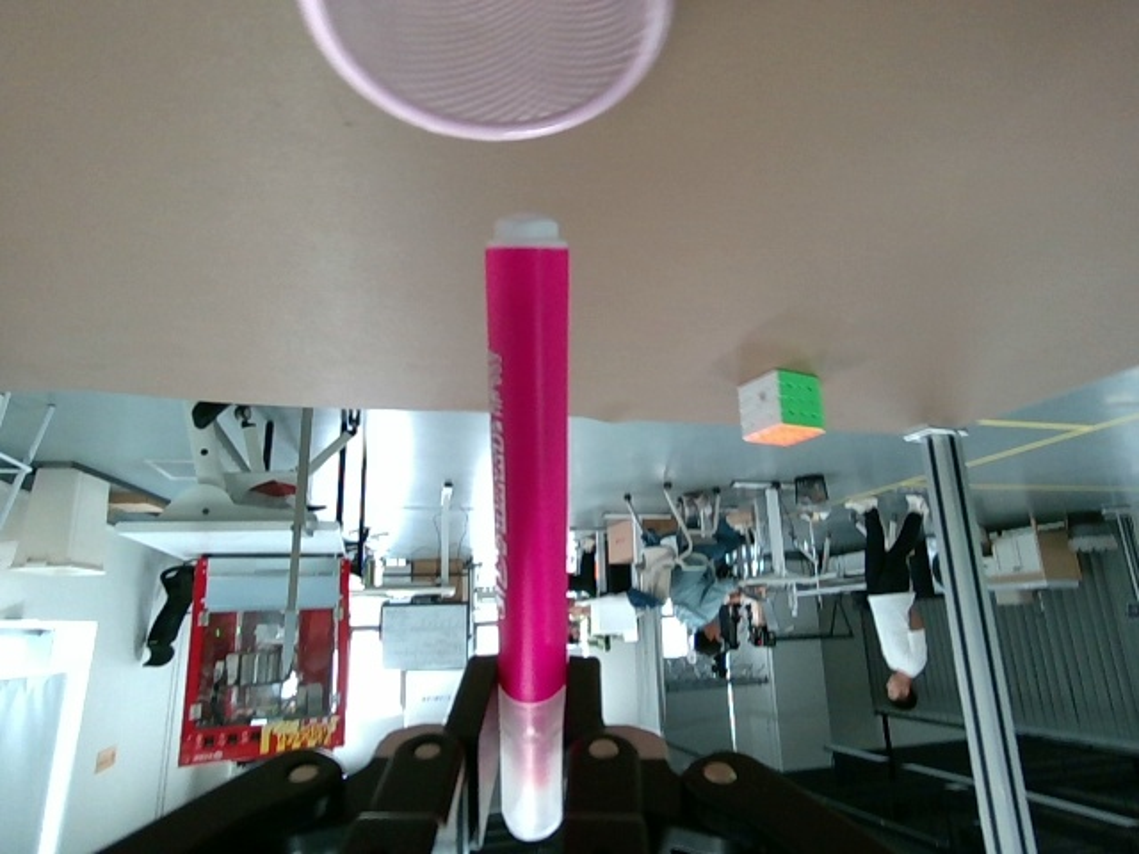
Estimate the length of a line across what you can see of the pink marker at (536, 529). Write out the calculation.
Physical size ≈ 1.3 cm
Edge pixels: (497, 529), (566, 529)
Apparent size = 566 - 497 = 69 px
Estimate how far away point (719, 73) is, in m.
0.31
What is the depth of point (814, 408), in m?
0.70
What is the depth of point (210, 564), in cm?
196.1
